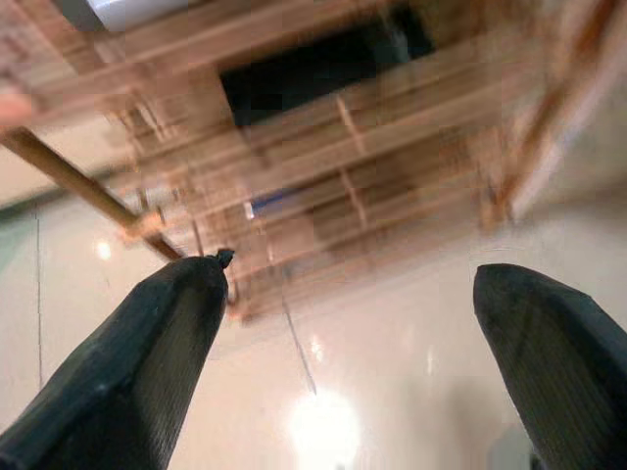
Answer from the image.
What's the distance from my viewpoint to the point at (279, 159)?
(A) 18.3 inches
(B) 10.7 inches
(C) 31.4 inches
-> A
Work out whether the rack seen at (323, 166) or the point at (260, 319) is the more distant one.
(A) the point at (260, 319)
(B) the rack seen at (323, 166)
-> A
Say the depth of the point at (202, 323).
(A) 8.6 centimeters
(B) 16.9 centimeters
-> A
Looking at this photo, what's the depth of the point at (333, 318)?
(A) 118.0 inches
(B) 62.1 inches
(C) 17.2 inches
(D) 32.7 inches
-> D
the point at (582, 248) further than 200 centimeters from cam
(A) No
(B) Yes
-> A
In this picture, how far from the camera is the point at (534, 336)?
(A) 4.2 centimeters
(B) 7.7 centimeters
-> B
